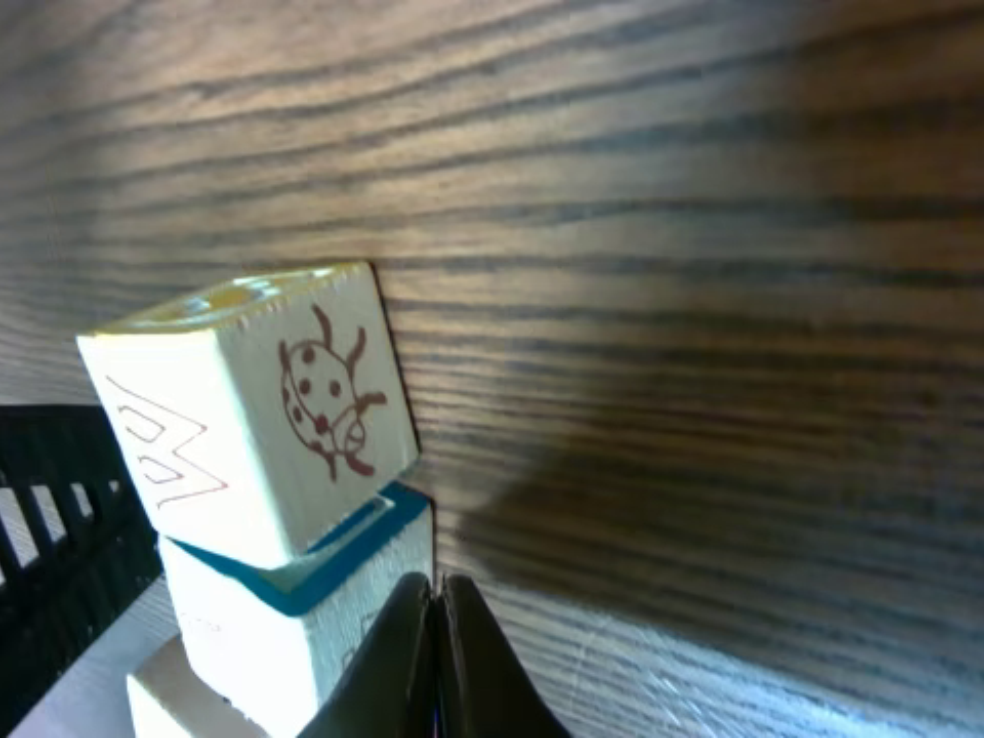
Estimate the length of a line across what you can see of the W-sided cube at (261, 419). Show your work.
True size ~ 3.8 cm
Edge pixels: (130, 468), (396, 370)
Size in the image = sqrt((396 - 130)**2 + (468 - 370)**2) = 283 px
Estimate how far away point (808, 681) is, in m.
0.077
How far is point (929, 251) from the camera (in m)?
0.055
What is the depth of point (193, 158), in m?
0.106
